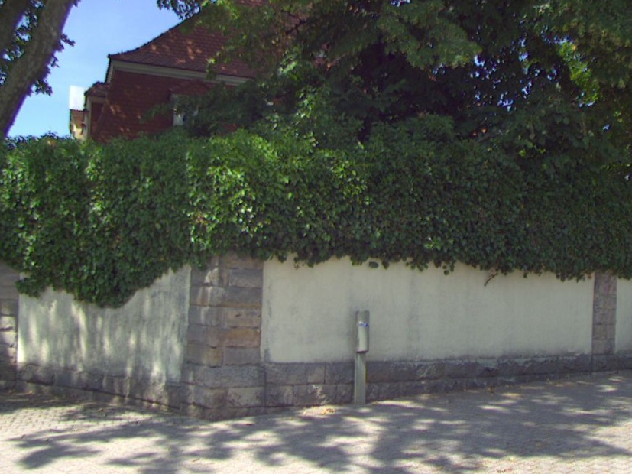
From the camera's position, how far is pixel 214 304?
8.14 m

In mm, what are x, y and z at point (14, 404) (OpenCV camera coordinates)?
(-3636, 1940, 8963)

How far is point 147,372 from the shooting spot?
9.14 metres

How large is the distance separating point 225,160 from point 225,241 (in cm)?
86

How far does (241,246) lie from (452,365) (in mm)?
3436

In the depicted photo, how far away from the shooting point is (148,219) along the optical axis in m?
8.72

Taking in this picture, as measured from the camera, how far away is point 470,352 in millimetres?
10134

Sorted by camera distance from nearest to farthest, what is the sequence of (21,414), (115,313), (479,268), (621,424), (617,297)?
(621,424), (21,414), (115,313), (479,268), (617,297)

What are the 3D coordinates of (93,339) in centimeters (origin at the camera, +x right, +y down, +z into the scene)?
(-291, 128, 983)

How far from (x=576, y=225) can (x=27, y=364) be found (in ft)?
26.1

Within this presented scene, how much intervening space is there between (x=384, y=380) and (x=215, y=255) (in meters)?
2.70

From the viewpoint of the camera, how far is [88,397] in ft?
31.7

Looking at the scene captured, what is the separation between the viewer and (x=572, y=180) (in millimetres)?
11038

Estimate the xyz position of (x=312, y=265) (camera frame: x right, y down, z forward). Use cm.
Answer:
(-3, 33, 885)

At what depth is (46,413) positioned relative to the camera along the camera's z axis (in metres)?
8.34

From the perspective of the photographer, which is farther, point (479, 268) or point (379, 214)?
point (479, 268)

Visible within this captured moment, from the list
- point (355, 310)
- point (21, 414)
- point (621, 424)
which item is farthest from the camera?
point (355, 310)

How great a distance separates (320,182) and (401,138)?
1.28m

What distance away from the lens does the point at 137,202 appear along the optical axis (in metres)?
9.00

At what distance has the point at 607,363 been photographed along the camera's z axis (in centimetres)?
1157

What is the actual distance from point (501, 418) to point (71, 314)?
5.72 meters

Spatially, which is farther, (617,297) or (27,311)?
(617,297)

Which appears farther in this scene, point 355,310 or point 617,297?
point 617,297
